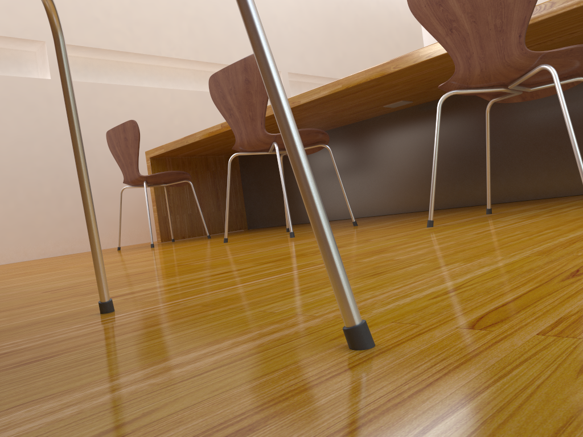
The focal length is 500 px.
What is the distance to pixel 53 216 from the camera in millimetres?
3400

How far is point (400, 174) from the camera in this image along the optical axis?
9.07 ft

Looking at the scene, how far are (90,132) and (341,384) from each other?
147 inches

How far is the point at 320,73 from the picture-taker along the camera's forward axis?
5346mm

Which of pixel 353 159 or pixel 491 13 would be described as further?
pixel 353 159

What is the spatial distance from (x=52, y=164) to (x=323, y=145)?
2209 millimetres

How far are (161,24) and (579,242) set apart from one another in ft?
13.2

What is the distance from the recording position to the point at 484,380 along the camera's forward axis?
0.25 metres

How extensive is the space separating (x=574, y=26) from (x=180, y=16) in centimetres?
336

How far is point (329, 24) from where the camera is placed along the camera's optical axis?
552 cm

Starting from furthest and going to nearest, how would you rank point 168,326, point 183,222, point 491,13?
1. point 183,222
2. point 491,13
3. point 168,326

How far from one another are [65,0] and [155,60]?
781 millimetres

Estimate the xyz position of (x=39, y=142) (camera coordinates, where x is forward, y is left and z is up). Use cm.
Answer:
(338, 168, 51)

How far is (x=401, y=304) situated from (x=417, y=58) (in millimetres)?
1544

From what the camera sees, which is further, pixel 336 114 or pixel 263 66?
pixel 336 114

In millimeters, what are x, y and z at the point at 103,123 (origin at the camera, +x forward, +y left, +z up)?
(3687, 1374, 696)

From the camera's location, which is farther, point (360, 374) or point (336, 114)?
point (336, 114)

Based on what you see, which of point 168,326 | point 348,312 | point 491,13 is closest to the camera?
point 348,312

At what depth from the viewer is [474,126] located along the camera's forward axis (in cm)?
243

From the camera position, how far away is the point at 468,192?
8.17 ft

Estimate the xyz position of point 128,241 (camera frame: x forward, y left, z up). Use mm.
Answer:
(3748, 1207, -171)

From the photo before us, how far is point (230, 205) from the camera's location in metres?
3.69

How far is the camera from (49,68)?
346 centimetres
